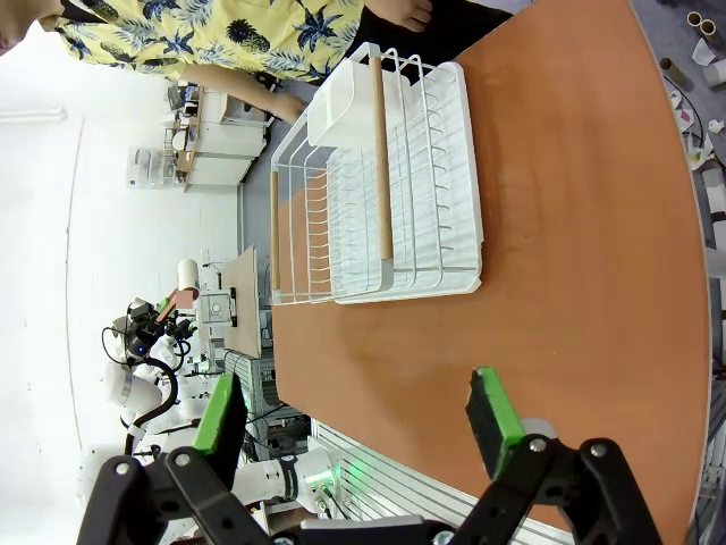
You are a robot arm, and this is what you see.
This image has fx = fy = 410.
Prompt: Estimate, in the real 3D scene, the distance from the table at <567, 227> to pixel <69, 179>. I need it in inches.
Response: roughly 167.2 in

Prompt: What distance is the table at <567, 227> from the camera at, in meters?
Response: roughly 0.377 m

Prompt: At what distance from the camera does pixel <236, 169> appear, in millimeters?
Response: roughly 3867 mm

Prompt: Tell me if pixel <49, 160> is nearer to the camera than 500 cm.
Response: yes

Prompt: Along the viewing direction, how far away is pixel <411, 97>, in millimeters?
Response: roughly 585 mm

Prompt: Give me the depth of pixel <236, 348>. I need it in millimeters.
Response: roughly 2381 mm

